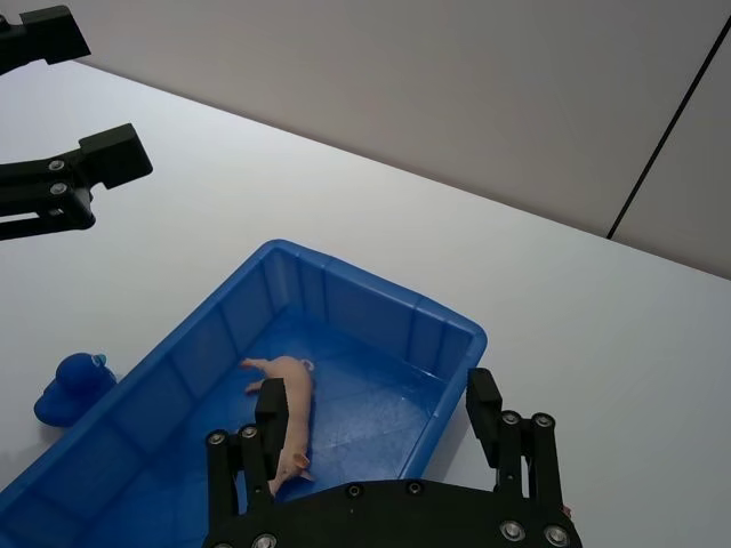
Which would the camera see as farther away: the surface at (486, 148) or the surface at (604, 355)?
The surface at (486, 148)
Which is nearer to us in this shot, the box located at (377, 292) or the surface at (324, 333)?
The box located at (377, 292)
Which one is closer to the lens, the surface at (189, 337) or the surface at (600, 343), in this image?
The surface at (189, 337)
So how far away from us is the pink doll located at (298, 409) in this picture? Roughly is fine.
Approx. 299 millimetres
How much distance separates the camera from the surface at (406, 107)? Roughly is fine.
Approx. 487 millimetres
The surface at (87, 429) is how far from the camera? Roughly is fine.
Approx. 250 millimetres
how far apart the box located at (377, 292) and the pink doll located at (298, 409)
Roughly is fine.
Approx. 95 millimetres
